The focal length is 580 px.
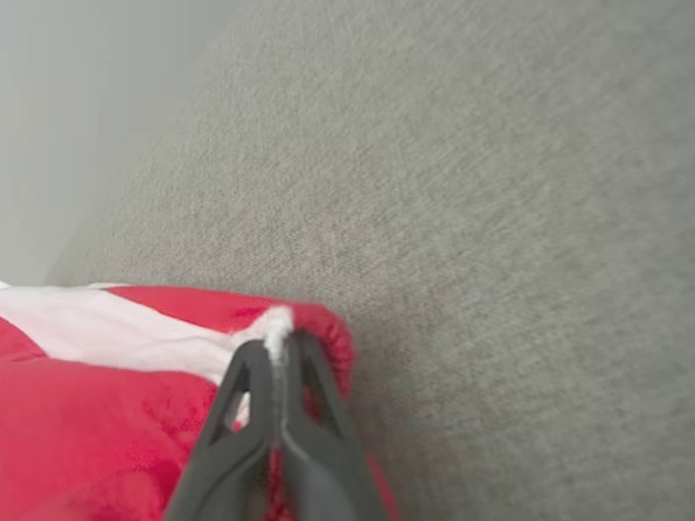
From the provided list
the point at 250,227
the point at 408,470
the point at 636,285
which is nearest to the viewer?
the point at 636,285

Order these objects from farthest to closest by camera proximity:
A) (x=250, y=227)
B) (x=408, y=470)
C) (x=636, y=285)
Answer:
(x=250, y=227)
(x=408, y=470)
(x=636, y=285)

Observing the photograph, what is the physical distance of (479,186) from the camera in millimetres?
137

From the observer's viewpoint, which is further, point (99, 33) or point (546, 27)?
point (99, 33)

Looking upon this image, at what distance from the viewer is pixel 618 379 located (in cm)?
10.3

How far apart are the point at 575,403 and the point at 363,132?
100mm

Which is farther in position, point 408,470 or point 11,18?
point 11,18

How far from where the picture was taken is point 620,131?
11.8cm

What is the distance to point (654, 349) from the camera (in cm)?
10.0

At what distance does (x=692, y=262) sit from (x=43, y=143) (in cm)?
65.0

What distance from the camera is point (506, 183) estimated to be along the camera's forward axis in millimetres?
132

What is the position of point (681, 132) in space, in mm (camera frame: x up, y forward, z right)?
(23, 109, 59)

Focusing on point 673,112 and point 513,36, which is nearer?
point 673,112

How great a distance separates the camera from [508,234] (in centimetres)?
12.7

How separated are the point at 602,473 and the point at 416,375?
43 millimetres

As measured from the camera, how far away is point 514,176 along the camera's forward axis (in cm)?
13.1

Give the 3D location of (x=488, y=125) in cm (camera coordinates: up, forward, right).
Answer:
(3.2, 14.1, 3.3)

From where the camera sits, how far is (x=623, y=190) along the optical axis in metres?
0.11

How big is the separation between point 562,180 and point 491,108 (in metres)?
0.03

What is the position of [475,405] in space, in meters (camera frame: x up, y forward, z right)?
(-0.029, 0.119, 0.025)

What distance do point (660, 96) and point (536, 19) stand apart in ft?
0.13

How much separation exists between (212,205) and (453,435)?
0.513ft

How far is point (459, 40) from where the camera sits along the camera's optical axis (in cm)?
15.7
